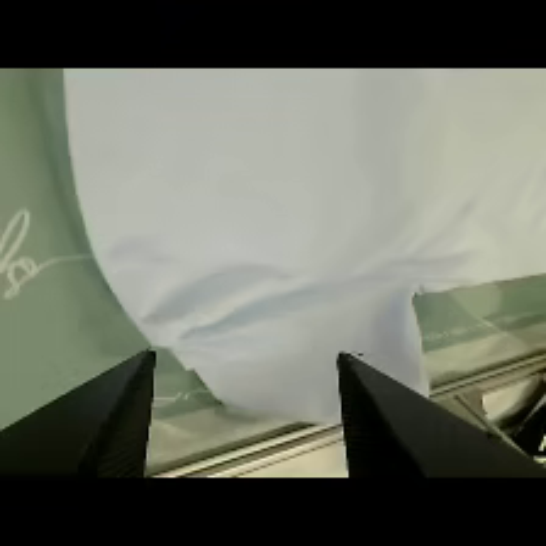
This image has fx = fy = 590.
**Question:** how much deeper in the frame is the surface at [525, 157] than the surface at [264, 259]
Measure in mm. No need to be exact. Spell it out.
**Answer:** seventy-seven millimetres

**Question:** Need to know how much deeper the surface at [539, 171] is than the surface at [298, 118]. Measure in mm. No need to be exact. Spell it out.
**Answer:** one hundred forty millimetres

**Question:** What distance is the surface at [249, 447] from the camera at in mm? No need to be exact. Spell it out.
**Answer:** four hundred thirty-four millimetres

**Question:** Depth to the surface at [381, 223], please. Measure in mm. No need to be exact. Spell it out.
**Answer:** three hundred fifty-nine millimetres

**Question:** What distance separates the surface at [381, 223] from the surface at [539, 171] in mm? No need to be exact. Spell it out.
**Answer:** one hundred forty-seven millimetres

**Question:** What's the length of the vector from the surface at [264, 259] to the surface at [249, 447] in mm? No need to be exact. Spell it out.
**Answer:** one hundred seventy-six millimetres

